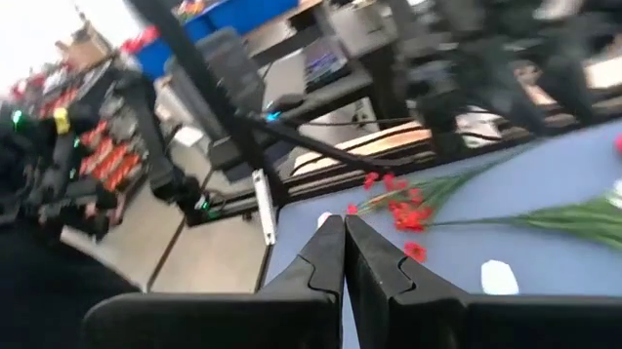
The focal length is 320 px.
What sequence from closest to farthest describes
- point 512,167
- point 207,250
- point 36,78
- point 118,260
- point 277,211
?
1. point 512,167
2. point 277,211
3. point 207,250
4. point 118,260
5. point 36,78

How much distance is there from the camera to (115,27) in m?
2.69

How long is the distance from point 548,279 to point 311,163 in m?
0.51

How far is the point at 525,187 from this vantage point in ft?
1.54

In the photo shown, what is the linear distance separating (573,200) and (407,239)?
0.757 ft

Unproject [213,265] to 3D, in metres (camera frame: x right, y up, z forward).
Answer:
(-0.585, -0.548, 1.889)

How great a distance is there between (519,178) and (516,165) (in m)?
0.03

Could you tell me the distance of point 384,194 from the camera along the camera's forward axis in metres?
0.57

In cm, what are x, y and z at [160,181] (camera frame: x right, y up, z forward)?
(-33.5, -1.6, 70.2)

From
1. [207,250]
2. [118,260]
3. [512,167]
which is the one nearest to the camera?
[512,167]

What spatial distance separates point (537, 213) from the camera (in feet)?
1.38

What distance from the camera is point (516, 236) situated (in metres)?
0.42

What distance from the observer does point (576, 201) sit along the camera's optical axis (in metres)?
0.42

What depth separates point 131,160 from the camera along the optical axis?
3230 mm

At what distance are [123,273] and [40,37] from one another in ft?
7.28

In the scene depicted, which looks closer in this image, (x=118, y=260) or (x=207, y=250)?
(x=207, y=250)

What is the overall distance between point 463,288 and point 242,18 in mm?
1910

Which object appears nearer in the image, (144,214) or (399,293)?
(399,293)

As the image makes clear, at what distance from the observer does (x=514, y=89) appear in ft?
0.73

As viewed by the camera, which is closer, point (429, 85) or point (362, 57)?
point (429, 85)

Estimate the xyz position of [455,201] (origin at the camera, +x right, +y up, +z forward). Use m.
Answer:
(0.237, -0.044, 0.510)

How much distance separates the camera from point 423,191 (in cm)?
54.2

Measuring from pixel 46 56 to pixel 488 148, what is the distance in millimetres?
3663
